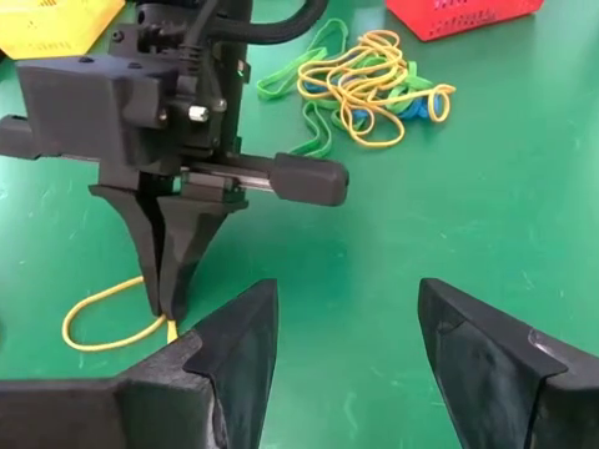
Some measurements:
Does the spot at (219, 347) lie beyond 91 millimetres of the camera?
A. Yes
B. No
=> B
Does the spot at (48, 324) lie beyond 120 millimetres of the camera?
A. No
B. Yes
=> B
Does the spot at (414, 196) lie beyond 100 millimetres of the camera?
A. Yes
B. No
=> A
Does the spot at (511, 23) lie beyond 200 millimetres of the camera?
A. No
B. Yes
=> B
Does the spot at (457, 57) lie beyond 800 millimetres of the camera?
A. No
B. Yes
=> A
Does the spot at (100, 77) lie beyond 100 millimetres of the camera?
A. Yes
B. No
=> A
